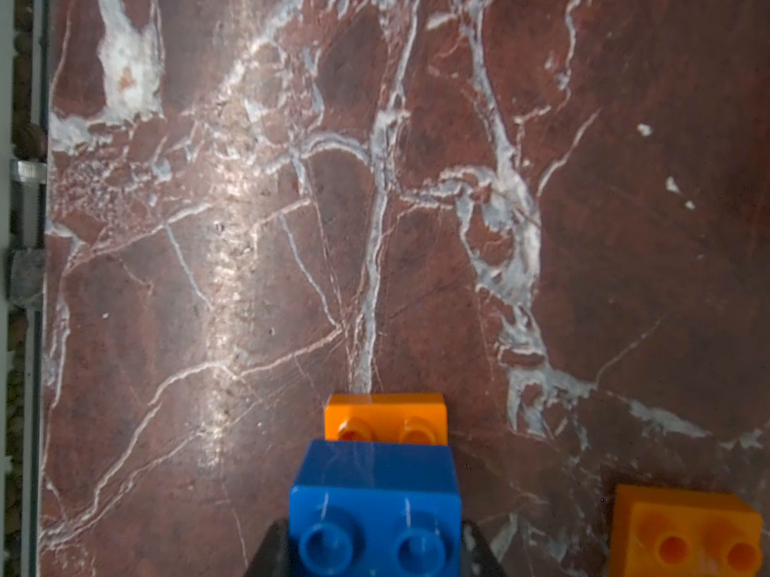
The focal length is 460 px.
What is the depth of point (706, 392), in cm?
12.3
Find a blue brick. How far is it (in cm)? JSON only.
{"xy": [374, 497], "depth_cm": 8.5}
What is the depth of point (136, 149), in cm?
12.9
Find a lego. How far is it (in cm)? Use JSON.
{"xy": [405, 416], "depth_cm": 11.9}
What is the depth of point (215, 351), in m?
0.132
